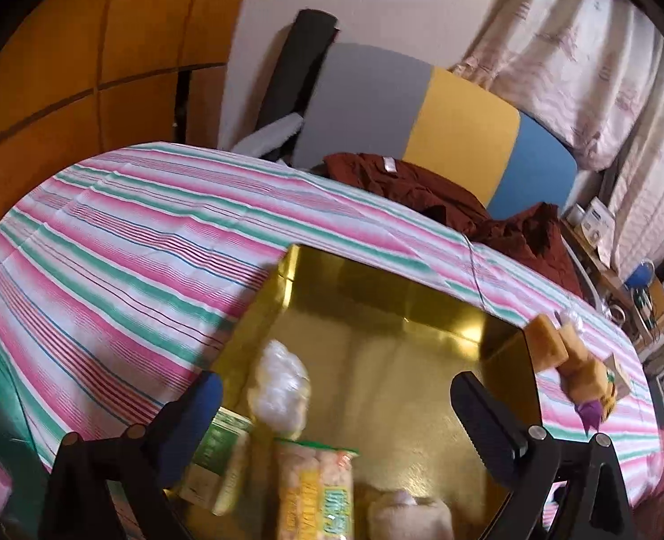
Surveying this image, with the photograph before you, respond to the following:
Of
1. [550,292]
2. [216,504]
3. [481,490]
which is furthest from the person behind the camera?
[550,292]

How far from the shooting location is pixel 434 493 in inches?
6.11

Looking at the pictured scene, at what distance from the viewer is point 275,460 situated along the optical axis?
144mm

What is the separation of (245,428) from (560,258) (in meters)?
1.03

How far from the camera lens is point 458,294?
0.34 metres

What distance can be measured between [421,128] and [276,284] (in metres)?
0.84

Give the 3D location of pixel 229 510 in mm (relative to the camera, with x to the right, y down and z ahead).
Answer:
(-70, 159, 120)

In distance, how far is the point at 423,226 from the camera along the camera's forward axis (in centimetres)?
44.7

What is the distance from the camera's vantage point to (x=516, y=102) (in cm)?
75.6

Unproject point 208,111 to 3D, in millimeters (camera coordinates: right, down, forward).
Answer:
(-552, -725, 993)

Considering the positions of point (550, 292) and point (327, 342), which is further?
point (550, 292)

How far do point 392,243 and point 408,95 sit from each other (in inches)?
28.32

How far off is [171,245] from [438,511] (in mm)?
355

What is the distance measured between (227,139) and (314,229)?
1.18 metres

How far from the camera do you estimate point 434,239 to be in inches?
16.71

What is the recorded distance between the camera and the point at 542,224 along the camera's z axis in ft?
2.40

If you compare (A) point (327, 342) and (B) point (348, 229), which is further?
(B) point (348, 229)

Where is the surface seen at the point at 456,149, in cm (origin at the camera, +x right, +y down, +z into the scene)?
(43.3, -43.2, 83.0)

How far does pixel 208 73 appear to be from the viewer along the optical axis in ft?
2.74

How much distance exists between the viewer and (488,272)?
0.41 meters

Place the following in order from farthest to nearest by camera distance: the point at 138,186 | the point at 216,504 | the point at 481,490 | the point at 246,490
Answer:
the point at 138,186 > the point at 481,490 > the point at 246,490 > the point at 216,504

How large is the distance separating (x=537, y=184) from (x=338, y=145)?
0.79 meters

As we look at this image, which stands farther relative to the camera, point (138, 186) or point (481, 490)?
point (138, 186)
